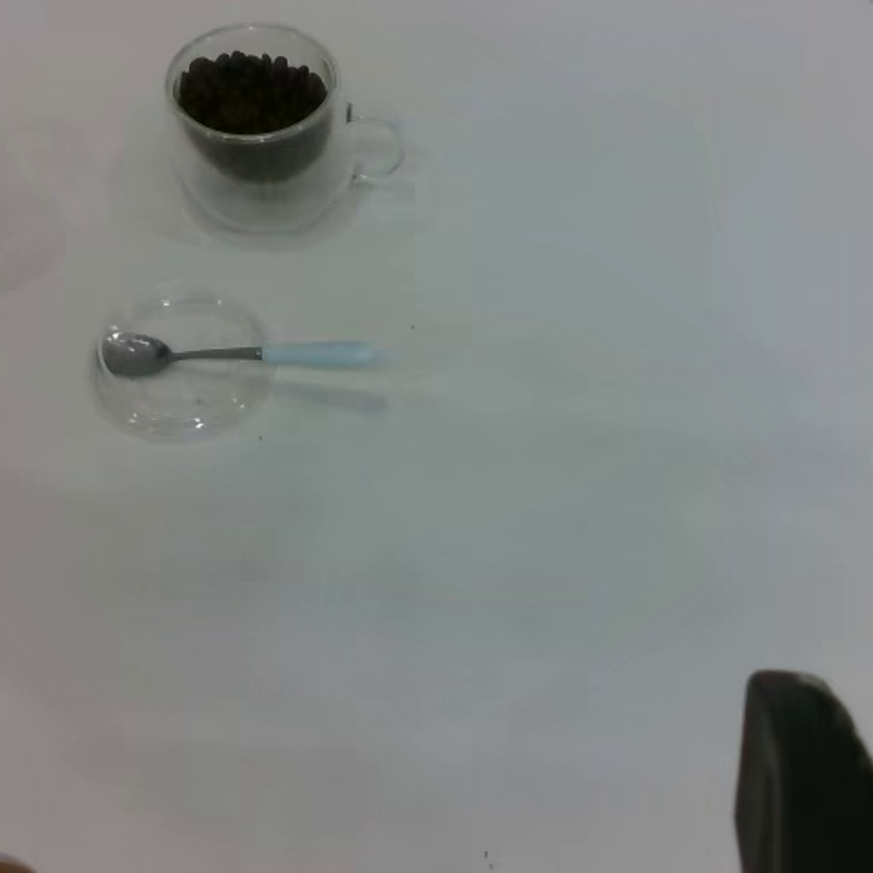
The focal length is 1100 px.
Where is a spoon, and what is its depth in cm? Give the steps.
Pixel: (131, 355)
Opposite edges: (102, 355), (379, 355)
Span in the image = 379 - 102 = 277 px
Physical span ≈ 13.7 cm
Distance = focal length * physical span / span in the image = 1100 * 13.7 / 277 = 54.4 cm
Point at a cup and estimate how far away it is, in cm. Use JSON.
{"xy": [260, 182], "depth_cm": 58.6}
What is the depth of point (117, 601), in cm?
49.6
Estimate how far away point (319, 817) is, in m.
0.450
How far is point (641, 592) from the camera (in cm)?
50.6
